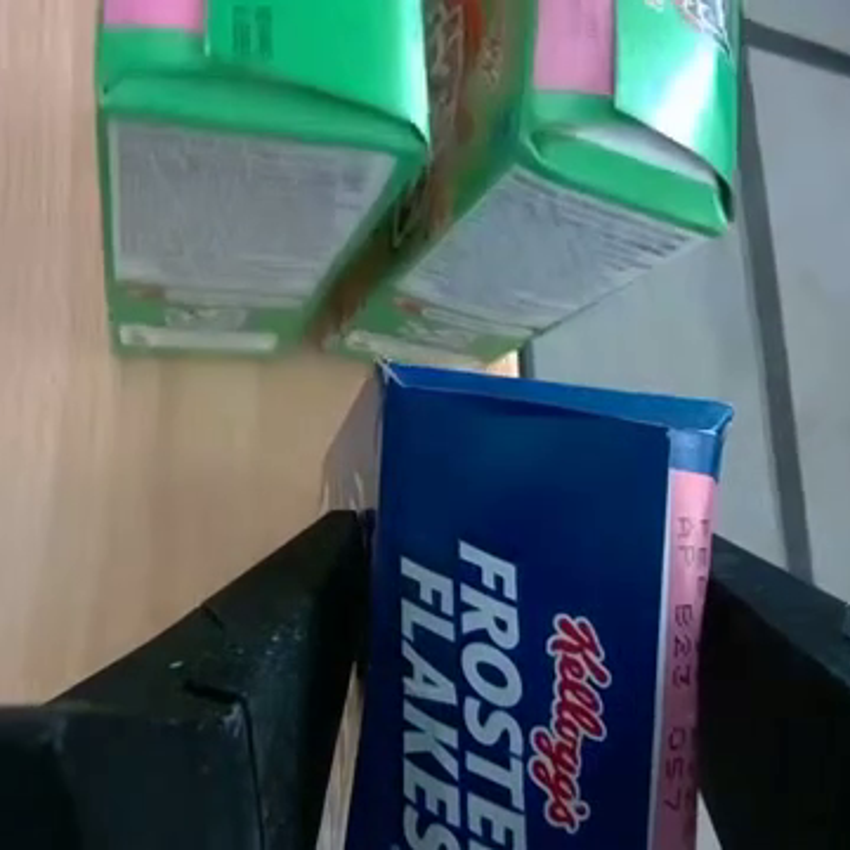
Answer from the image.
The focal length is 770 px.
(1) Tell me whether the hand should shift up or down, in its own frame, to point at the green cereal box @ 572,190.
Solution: up
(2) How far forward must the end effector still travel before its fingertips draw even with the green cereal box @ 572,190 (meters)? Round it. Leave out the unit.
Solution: 0.03
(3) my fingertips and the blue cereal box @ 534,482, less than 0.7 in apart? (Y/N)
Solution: N
